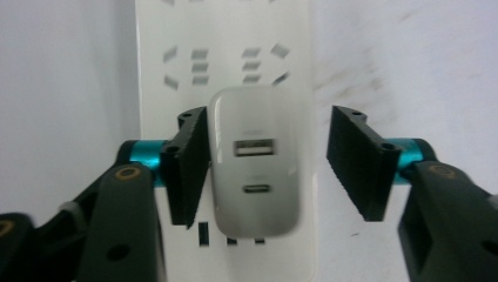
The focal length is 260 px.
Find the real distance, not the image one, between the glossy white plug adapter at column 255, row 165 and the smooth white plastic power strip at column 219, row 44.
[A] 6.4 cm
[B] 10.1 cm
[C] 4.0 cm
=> [A] 6.4 cm
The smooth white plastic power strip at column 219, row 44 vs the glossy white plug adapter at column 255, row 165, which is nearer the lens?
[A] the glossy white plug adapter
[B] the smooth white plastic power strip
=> [A] the glossy white plug adapter
